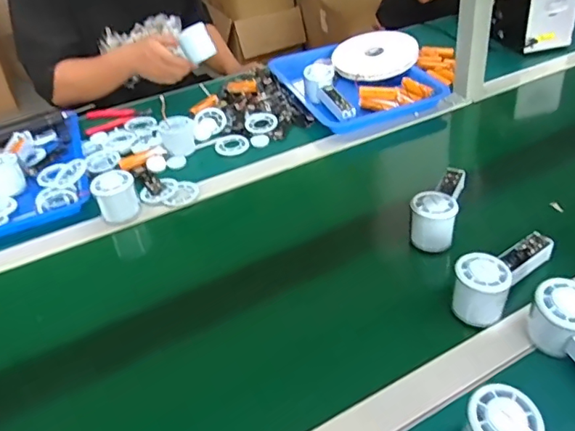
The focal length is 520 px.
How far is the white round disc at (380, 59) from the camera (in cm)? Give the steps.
Opposite edges: (332, 64), (419, 48)
Physical size ≈ 18.9 cm
Apparent size = √((419 - 332)² + (64 - 48)²) = 88 px
Depth = focal length · physical size / apparent size = 520 · 18.9 / 88 = 111.7 cm
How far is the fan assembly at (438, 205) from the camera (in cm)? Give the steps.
Opposite edges: (448, 167), (430, 253)
Physical size ≈ 12.0 cm
Apparent size = √((448 - 430)² + (253 - 167)²) = 88 px
Depth = focal length · physical size / apparent size = 520 · 12.0 / 88 = 70.9 cm
